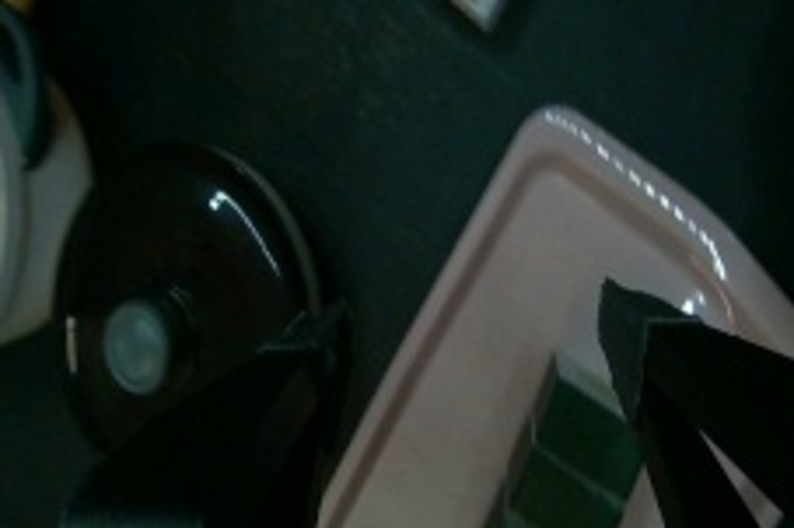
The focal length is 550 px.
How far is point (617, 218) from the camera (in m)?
0.218
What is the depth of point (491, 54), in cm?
21.6
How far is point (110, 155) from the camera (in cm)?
24.6
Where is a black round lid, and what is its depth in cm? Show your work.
Position in the image: (159, 281)
Edge pixels: (64, 338), (279, 199)
Size in the image = sqrt((279 - 64)**2 + (338 - 199)**2) = 256 px
Real size ~ 9.9 cm
Distance from the camera = focal length * real size / size in the image = 550 * 9.9 / 256 = 21.3 cm
